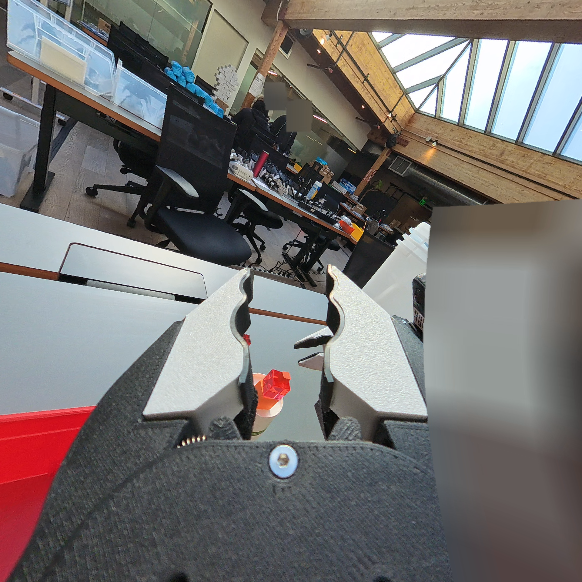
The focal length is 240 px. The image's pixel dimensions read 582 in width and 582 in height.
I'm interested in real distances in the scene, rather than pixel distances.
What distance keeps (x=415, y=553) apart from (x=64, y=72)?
188.1cm

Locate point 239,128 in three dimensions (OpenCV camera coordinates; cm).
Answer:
(-69.8, -220.6, 331.8)

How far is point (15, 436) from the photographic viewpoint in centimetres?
19.2

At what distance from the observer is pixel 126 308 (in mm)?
424

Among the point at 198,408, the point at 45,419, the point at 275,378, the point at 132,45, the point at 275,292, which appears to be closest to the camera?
the point at 198,408

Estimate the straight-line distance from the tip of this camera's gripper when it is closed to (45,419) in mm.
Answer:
234

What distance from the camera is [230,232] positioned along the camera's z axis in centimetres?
155.7

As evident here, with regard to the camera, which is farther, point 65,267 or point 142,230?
point 142,230

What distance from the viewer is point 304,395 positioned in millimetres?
512

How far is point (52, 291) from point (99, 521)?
1.546ft

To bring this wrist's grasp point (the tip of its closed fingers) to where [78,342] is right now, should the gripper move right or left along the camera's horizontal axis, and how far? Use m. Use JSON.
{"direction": "left", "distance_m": 0.297}

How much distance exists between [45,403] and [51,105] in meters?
1.865

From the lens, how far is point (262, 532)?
0.041 m

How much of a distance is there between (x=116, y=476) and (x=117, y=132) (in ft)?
5.843

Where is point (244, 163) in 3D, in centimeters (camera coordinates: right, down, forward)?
(-36.4, -98.9, 190.0)

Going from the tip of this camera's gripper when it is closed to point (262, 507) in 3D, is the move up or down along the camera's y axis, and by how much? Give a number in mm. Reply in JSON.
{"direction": "down", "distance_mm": 53}

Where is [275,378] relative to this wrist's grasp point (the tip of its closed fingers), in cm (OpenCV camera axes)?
(-1.8, 12.1, 14.6)

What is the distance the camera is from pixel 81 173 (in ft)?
6.605

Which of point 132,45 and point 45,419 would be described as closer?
point 45,419

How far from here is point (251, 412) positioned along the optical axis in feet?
0.974

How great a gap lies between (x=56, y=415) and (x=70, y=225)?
0.454 m

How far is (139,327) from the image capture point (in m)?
0.413

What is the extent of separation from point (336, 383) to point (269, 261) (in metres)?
2.810

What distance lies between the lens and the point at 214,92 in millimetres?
4971

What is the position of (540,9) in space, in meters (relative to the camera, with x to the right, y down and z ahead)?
(1.990, -2.247, 1.947)

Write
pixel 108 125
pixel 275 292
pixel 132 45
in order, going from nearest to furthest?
pixel 275 292, pixel 108 125, pixel 132 45

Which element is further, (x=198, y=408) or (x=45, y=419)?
(x=45, y=419)
